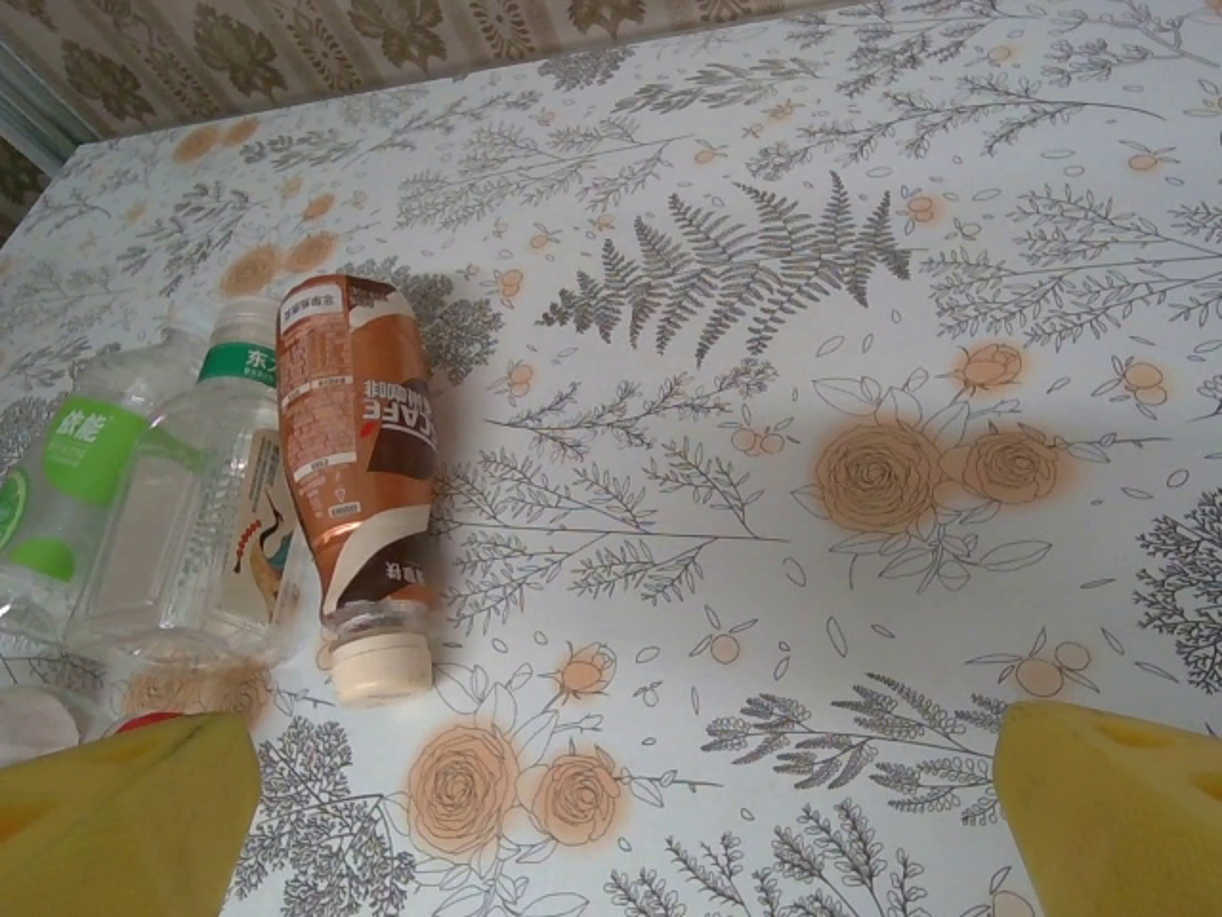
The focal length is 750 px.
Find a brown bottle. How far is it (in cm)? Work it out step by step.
Pixel: (352, 447)
Endpoints: (290, 493), (435, 483)
Apparent size = sqrt((435 - 290)**2 + (493 - 483)**2) = 145 px
True size ~ 5.1 cm
Depth = focal length * true size / apparent size = 750 * 5.1 / 145 = 26.4 cm
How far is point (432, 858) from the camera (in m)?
0.235
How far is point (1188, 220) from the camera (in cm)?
26.1
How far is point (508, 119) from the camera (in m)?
0.423
